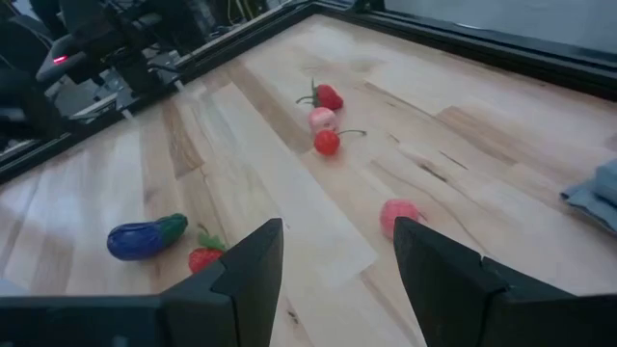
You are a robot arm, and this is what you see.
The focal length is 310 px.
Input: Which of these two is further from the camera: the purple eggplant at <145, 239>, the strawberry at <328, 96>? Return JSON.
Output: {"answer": "strawberry"}
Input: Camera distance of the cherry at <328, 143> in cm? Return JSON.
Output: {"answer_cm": 30.4}
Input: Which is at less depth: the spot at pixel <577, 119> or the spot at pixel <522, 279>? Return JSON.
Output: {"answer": "spot at pixel <522, 279>"}
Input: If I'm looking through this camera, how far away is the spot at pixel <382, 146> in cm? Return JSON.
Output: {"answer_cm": 30.1}
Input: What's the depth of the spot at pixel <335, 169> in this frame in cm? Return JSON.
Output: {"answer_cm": 30.0}
